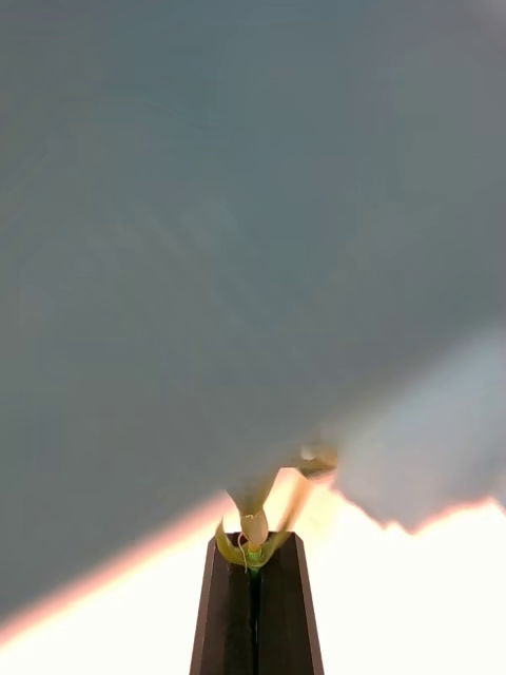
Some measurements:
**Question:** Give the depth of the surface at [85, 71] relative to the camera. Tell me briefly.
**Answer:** Along the camera's viewing axis, the surface at [85, 71] is 18.9 centimeters out.

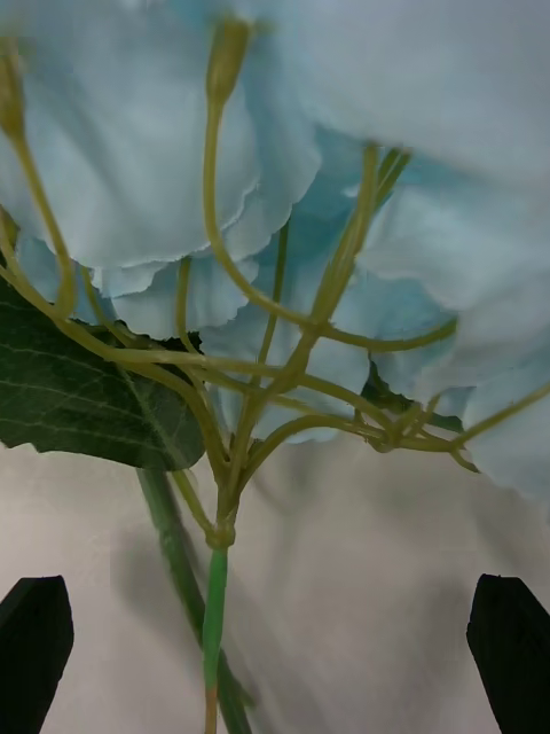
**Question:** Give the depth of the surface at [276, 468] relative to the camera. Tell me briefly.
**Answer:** Along the camera's viewing axis, the surface at [276, 468] is 12.1 centimeters out.

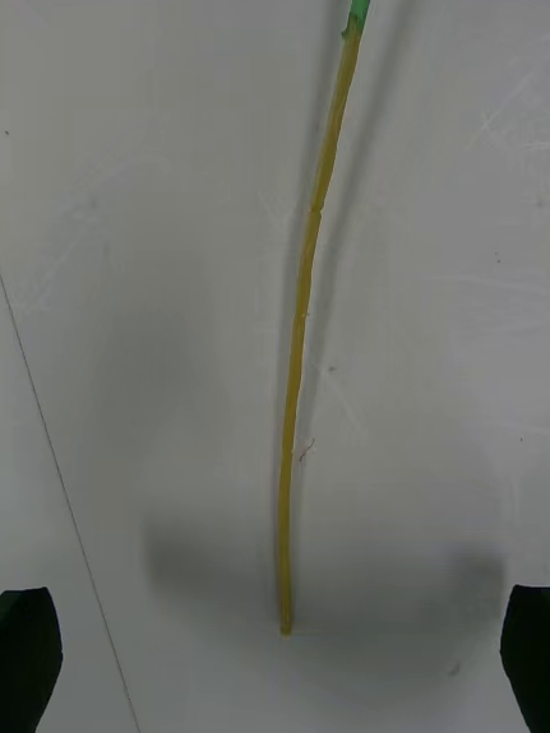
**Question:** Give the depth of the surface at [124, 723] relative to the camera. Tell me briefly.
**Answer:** Along the camera's viewing axis, the surface at [124, 723] is 14.6 centimeters out.

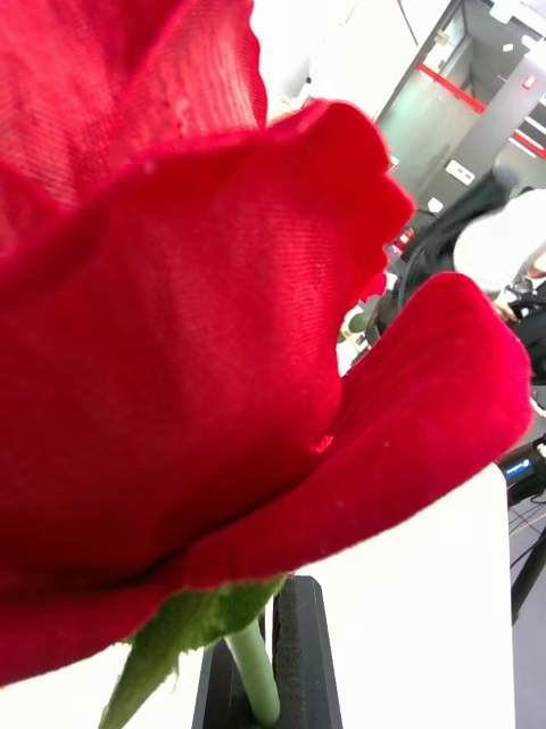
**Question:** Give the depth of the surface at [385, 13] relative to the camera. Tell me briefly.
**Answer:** Along the camera's viewing axis, the surface at [385, 13] is 333.6 centimeters out.

